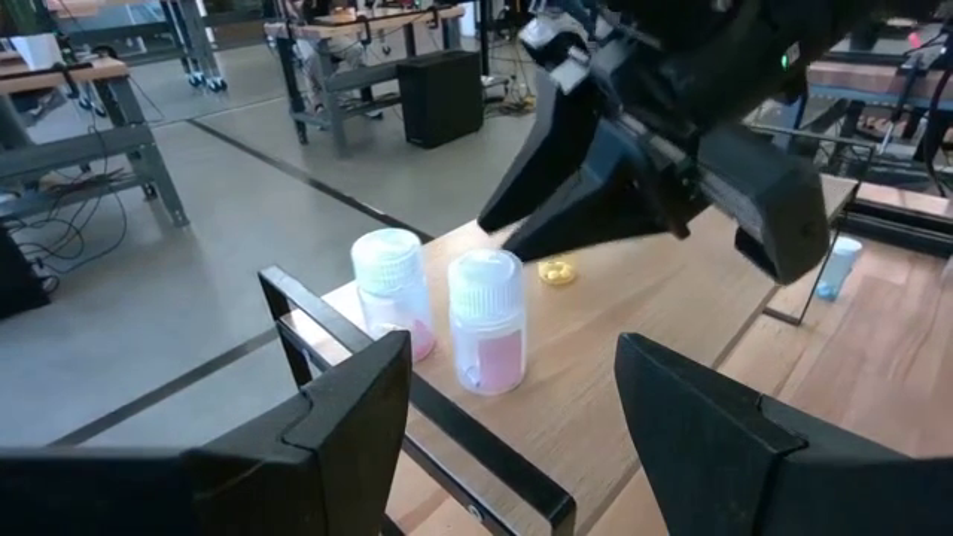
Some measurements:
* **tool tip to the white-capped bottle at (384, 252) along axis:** 10.8 cm
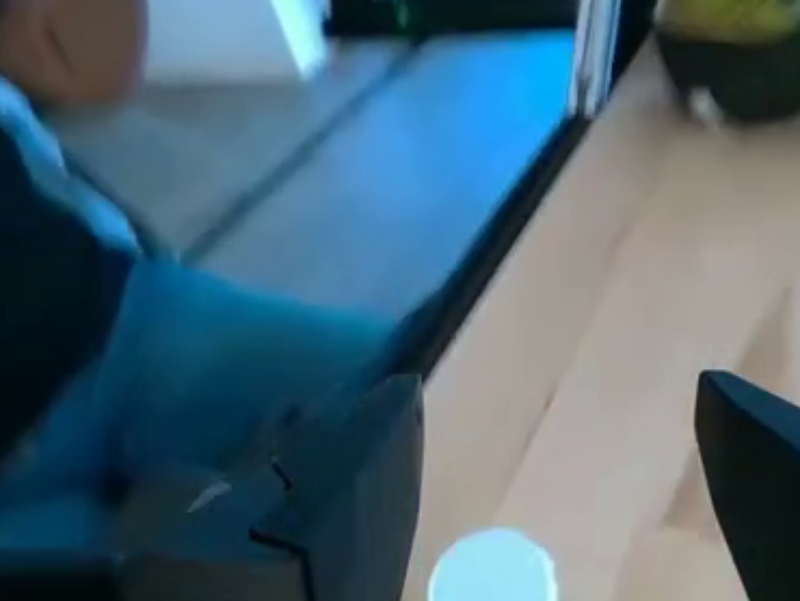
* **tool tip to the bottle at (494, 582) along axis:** 1.3 cm
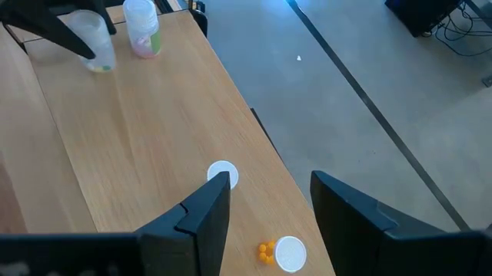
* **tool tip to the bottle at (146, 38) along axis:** 21.3 cm
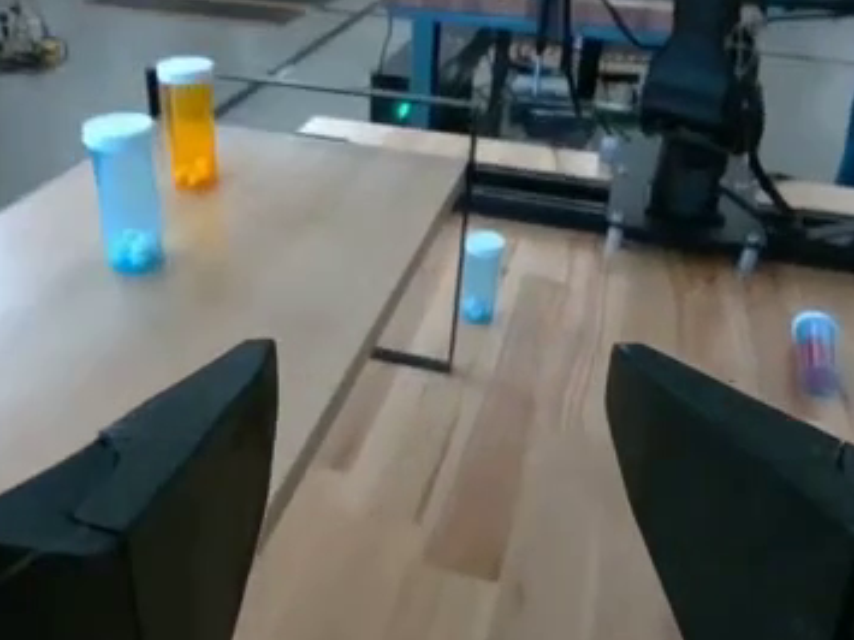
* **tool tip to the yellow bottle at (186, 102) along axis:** 28.0 cm
